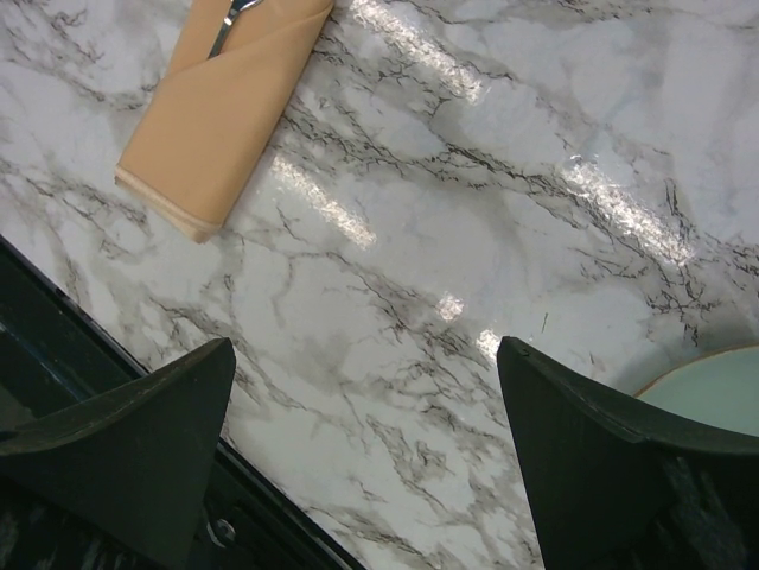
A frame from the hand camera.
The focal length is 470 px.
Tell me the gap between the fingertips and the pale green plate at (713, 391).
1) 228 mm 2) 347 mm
1
